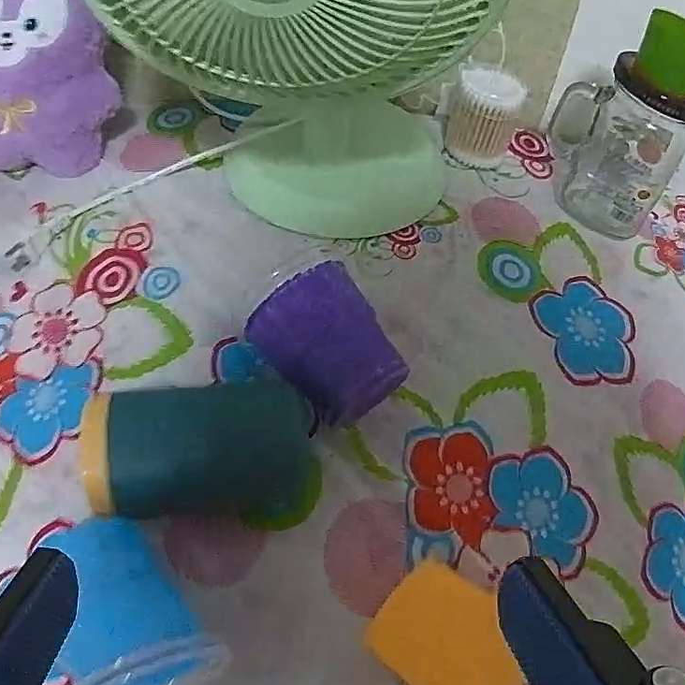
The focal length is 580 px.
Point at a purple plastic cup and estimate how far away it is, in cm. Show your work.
Location: (313, 328)
Opposite edges: (280, 283), (377, 404)
Size in the image = √((377 - 280)² + (404 - 283)²) = 155 px
True size ≈ 8.1 cm
Distance = focal length · true size / size in the image = 580 · 8.1 / 155 = 30.3 cm
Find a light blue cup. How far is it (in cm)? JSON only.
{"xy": [136, 636], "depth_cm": 21.4}
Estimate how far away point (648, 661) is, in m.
0.259
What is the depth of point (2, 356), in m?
0.358
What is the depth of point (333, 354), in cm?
29.5
